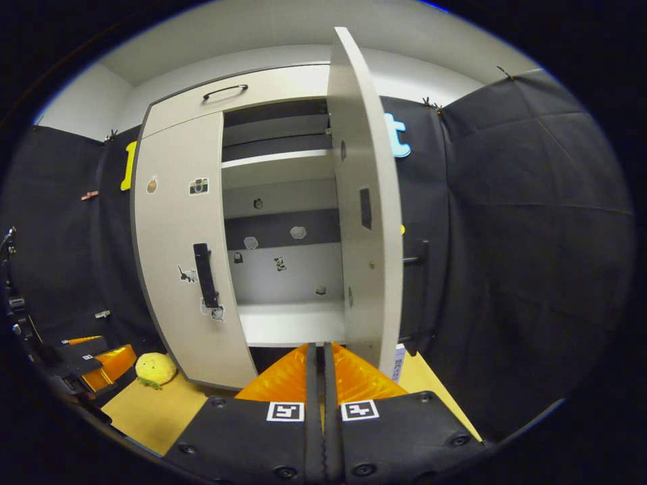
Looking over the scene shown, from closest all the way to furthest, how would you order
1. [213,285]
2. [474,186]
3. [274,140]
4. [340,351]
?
[340,351] < [213,285] < [274,140] < [474,186]

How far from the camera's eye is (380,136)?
13.9 cm

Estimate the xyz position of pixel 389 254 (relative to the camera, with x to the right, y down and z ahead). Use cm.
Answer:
(4.6, 1.0, 14.5)

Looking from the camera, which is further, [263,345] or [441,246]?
[441,246]

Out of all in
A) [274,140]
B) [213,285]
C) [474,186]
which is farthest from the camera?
[474,186]

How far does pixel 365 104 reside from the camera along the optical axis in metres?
0.139

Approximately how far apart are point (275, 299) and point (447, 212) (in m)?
1.003

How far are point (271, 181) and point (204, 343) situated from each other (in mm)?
570

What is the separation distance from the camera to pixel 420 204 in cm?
103.6

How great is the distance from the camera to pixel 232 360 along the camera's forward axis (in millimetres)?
438

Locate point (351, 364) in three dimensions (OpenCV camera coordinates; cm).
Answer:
(1.6, 7.6, 10.2)

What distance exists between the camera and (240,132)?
0.555 m

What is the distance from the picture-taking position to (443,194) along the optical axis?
3.402 feet

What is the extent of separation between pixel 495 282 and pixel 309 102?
1090mm

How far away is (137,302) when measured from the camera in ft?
2.149

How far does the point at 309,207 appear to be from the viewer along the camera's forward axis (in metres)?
0.690

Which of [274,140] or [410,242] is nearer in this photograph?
[274,140]

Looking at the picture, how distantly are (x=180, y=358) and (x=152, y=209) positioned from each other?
0.473 m

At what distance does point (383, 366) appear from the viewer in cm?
16.0

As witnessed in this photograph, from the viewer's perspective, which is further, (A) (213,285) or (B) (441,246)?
(B) (441,246)

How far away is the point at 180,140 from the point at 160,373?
88.2cm

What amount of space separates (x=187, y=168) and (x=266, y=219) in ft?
1.123

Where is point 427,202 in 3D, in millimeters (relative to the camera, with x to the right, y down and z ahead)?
(552, -243, 1037)
